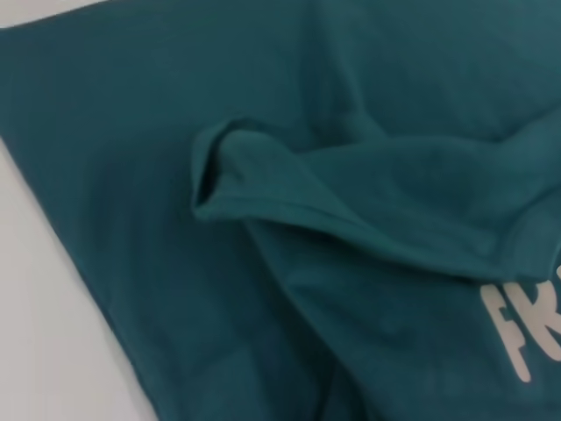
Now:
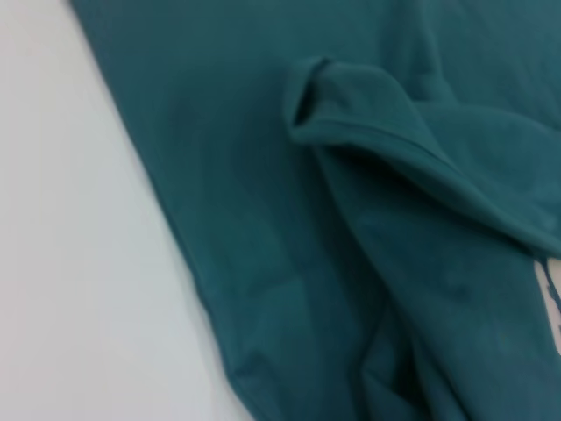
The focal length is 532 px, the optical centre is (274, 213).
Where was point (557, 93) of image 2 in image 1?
[498, 99]
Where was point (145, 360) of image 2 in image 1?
out of view
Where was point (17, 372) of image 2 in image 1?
out of view
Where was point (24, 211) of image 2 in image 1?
out of view
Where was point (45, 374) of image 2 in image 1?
out of view
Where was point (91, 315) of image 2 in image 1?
out of view
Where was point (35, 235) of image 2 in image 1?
out of view
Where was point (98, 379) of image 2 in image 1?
out of view
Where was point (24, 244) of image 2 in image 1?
out of view
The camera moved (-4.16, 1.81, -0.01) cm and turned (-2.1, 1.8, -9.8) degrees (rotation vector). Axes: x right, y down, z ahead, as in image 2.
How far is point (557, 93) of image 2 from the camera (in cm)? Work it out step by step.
Same point in image 1: (498, 99)
Lens distortion: small
With the camera's turn undone = (498, 99) rotated by (2.1, -1.8, 9.8) degrees = (498, 118)
Parallax in x = 498 - 557 = -59 px
Pixels from centre = 498 - 274 = 224 px
Depth = (focal length × move right - pixels from centre × move ahead) / parallax = (532 × (-4.16) - 224 × (-0.01)) / (-59) = (-2213.12 - (-2.24)) / (-59) = -2210.88 / (-59) = 37.5 cm
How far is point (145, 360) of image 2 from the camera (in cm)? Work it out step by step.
Same point in image 1: out of view, so can't triangulate
Depth ≈ 21.2 cm
